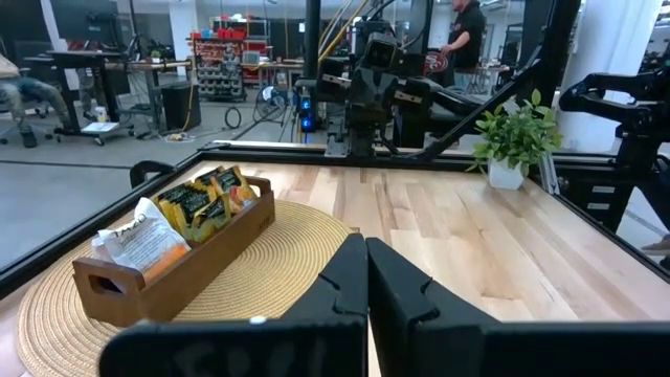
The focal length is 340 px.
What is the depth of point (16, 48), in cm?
302.4
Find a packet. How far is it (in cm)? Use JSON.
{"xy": [144, 245], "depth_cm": 29.5}
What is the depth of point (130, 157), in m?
2.58
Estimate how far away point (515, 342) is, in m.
0.04
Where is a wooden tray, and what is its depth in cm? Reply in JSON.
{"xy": [217, 254], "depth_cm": 35.1}
